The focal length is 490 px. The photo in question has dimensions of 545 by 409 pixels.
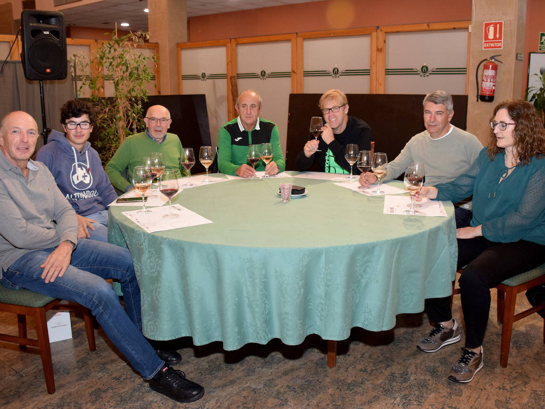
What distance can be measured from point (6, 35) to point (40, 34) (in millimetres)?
1558

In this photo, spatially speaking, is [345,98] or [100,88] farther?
[100,88]

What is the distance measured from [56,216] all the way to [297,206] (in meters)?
1.25

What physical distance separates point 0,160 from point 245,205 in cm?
117

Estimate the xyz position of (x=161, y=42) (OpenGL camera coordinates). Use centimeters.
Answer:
(-175, 254, -772)

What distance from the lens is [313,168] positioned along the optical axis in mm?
6127

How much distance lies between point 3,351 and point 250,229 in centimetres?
174

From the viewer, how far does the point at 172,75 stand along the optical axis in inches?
306

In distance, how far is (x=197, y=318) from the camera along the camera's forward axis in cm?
200

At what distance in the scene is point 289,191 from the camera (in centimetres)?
254

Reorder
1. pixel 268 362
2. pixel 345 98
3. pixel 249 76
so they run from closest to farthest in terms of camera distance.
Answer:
pixel 268 362, pixel 345 98, pixel 249 76

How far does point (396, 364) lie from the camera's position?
2.55 metres

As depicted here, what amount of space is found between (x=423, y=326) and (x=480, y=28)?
345 cm

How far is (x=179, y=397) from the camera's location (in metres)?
2.24

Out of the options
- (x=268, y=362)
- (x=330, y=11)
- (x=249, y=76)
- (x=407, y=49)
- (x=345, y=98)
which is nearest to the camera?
(x=268, y=362)

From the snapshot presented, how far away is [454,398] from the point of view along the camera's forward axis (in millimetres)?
2235

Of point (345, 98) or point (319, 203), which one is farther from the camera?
point (345, 98)

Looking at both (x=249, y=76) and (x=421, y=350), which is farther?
(x=249, y=76)

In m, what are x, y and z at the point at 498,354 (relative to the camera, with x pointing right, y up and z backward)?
(1.22, -0.81, -2.62)

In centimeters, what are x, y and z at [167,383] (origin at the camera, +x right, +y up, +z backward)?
(-48, -83, -227)

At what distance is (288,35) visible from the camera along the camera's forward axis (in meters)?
6.68

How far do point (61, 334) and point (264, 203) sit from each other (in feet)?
4.82

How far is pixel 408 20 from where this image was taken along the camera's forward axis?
955cm
